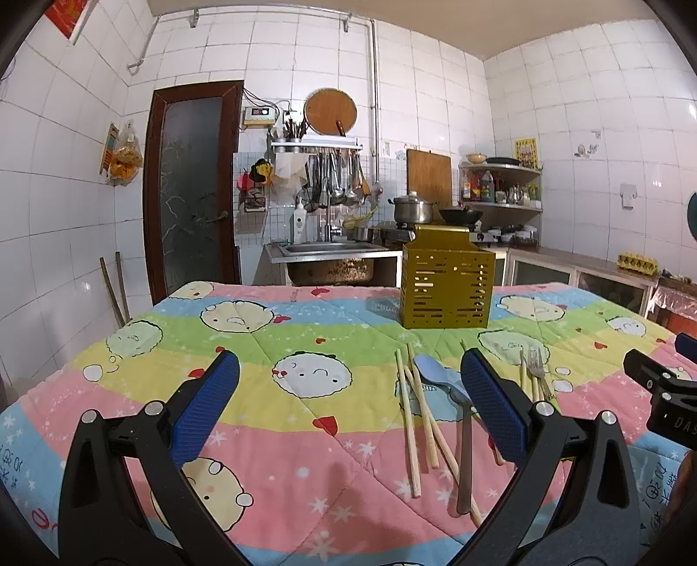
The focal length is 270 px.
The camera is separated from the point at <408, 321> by 430 mm.
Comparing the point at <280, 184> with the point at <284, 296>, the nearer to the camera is the point at <284, 296>.
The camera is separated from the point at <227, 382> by 93 mm.
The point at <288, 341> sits 374 mm from the camera.
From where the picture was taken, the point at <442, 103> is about 1882 mm away.
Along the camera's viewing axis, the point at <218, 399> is 84 mm out.
